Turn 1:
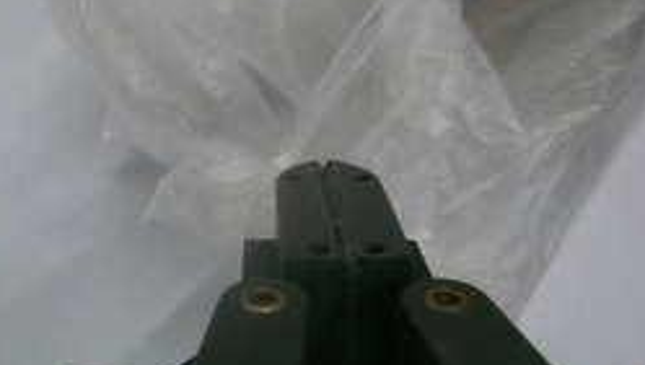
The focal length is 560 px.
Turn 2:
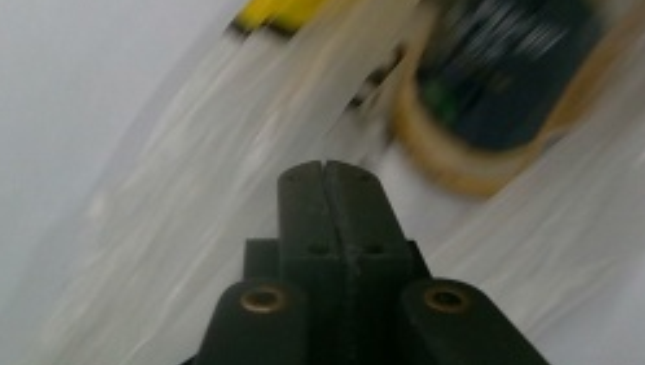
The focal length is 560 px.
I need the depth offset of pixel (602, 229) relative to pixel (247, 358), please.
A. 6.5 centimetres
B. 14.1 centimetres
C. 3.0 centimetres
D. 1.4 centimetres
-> B
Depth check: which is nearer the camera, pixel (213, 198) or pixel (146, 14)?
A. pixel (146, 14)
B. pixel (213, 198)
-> B
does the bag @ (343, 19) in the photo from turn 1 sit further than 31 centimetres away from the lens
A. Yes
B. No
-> B
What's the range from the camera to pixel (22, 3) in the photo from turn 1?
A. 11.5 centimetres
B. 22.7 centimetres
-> B
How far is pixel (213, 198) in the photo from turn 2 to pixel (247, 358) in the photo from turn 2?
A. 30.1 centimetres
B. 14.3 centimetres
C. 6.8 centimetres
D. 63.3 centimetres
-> B
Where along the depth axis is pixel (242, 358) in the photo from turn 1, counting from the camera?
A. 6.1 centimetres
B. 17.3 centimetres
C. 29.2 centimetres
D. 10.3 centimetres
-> A
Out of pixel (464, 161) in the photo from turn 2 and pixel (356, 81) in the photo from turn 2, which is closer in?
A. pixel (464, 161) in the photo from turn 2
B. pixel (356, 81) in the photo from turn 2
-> A
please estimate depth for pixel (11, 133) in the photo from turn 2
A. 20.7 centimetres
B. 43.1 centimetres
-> A
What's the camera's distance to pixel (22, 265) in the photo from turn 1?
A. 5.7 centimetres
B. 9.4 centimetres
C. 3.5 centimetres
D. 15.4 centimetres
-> D
